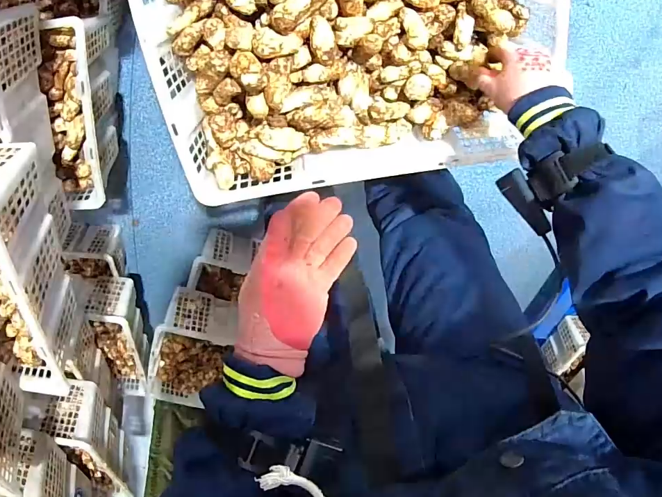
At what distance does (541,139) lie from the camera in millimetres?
332

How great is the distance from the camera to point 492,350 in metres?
0.45

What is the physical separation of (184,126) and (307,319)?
274 millimetres

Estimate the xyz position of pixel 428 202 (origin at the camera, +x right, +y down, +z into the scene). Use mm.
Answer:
(153, -73, 659)

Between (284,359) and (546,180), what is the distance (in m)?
0.28

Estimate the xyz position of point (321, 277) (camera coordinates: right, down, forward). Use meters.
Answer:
(-0.009, 0.026, 0.391)

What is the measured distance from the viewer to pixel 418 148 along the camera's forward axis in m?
0.52

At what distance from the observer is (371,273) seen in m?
0.72

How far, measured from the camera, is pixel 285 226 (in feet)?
1.15

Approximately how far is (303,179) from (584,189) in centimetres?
33.0

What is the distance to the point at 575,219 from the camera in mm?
315

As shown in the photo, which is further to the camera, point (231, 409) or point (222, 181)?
point (222, 181)

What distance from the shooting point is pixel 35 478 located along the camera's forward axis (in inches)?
20.11

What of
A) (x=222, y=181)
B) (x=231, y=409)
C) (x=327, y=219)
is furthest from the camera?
(x=222, y=181)

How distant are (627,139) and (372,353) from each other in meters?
1.11

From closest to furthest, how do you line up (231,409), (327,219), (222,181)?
(231,409) < (327,219) < (222,181)

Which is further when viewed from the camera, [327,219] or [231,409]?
[327,219]

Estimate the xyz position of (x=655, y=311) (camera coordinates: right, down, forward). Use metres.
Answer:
(0.248, 0.045, 0.255)

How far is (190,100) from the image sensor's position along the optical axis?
47.8 cm

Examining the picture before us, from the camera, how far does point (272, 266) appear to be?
337 millimetres

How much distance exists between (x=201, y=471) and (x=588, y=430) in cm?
28.0

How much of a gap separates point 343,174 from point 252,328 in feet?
0.85
